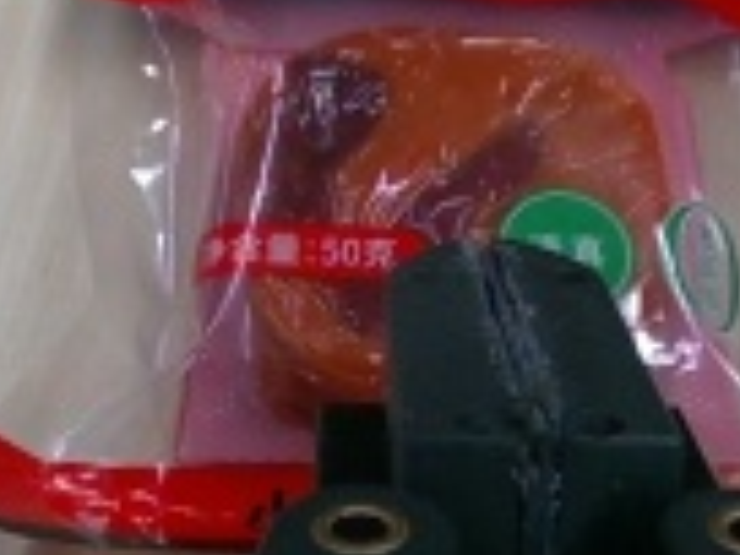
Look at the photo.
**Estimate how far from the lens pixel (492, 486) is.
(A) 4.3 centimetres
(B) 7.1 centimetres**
(B) 7.1 centimetres

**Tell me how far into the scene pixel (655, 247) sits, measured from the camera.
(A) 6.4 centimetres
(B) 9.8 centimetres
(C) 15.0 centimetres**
(C) 15.0 centimetres

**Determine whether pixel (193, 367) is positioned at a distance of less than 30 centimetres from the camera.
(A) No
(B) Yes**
(B) Yes

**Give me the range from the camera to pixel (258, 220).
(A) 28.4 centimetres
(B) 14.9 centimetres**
(B) 14.9 centimetres

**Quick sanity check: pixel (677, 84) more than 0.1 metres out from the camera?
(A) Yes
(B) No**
(A) Yes

